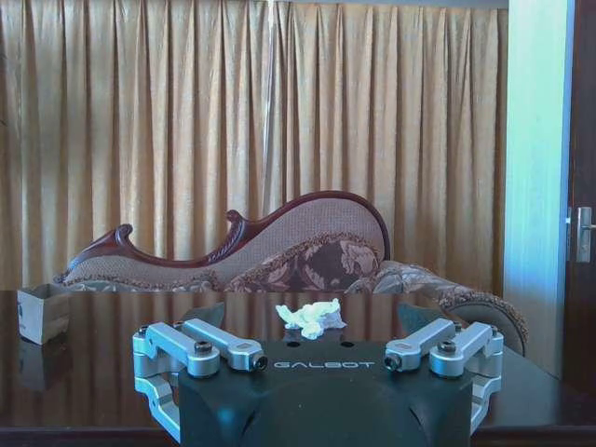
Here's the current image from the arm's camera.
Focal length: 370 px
The sofa located at <307, 246> sits one hundred sixty-two centimetres from the camera.
The point at <426, 80> sits two hundred forty-four centimetres from the camera.
The point at <207, 73> sits two hundred thirty-six centimetres from the camera.
The point at <281, 161> sits two hundred thirty-nine centimetres from the camera.
The point at <293, 331> sits forty-eight centimetres from the camera.
The point at <500, 29> sits two hundred forty-four centimetres from the camera.
The camera is separated from the point at <450, 220> by two hundred forty-seven centimetres.
